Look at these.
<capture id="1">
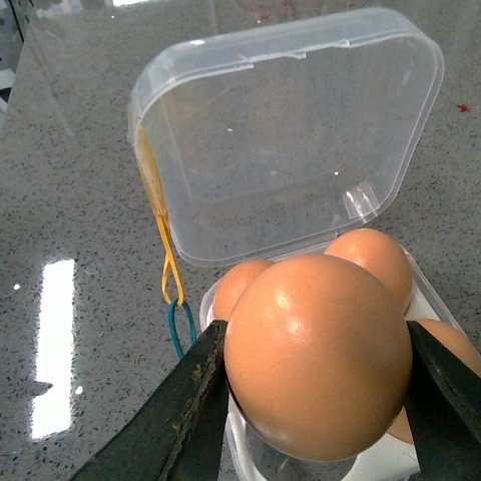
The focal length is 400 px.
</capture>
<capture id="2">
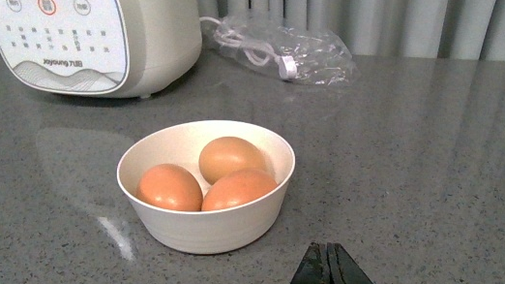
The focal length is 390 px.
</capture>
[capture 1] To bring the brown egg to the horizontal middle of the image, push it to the left.
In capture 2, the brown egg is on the left.
